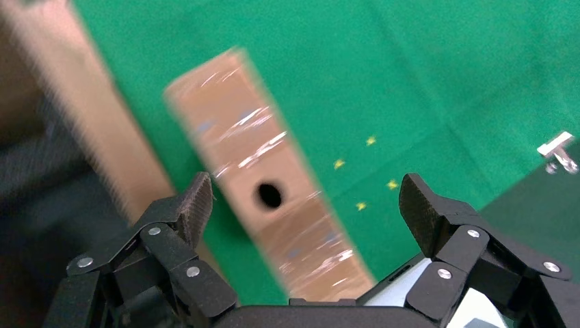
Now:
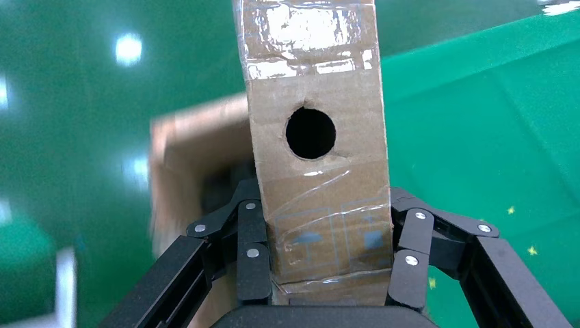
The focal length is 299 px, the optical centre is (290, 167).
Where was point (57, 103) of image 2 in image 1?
out of view
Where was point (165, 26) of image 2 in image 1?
out of view
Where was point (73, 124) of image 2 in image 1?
out of view
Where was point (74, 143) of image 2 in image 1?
out of view
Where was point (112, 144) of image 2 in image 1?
out of view
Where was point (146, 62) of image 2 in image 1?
out of view
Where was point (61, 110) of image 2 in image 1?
out of view
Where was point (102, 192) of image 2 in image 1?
out of view
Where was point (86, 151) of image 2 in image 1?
out of view
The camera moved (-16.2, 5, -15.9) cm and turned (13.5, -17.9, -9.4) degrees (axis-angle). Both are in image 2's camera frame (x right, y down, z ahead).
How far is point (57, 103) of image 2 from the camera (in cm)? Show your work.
Match in image 1: out of view, so can't triangulate
Estimated depth ≈ 46.6 cm
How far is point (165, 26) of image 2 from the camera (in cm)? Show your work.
Match in image 1: out of view, so can't triangulate
Estimated depth ≈ 47.9 cm
